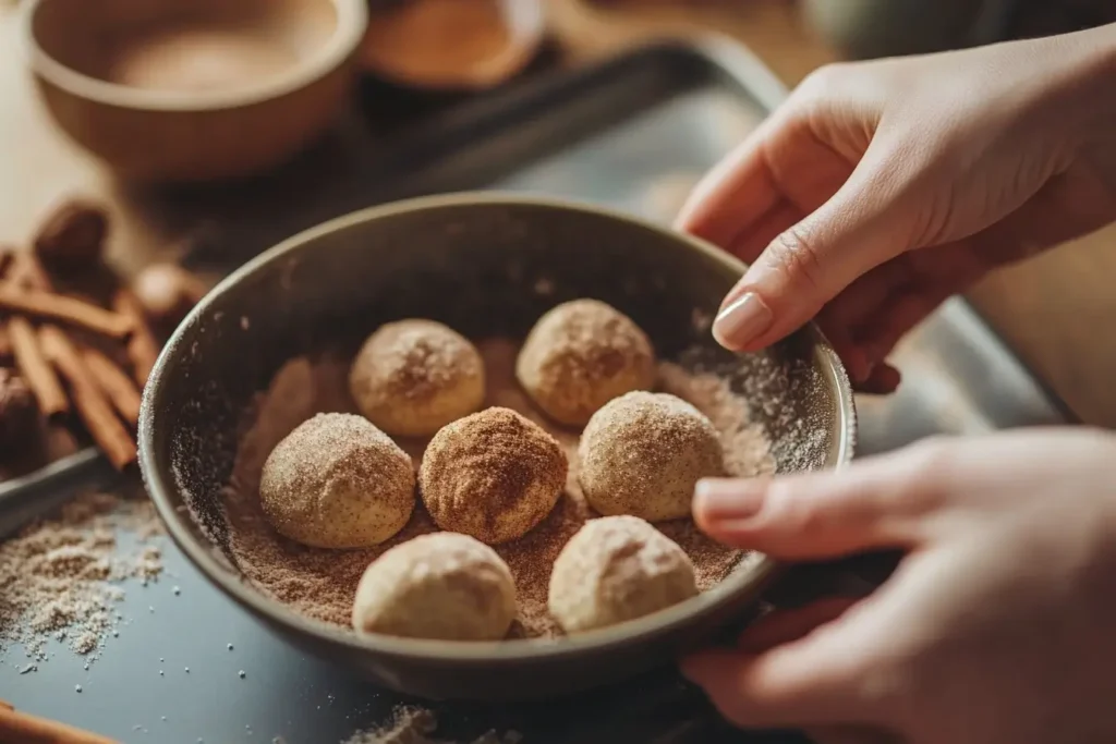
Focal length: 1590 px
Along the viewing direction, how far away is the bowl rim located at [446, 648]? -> Around 15.9 inches
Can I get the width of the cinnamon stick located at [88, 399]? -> Around 0.4 inches
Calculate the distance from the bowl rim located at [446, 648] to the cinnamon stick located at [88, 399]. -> Around 7.7 inches
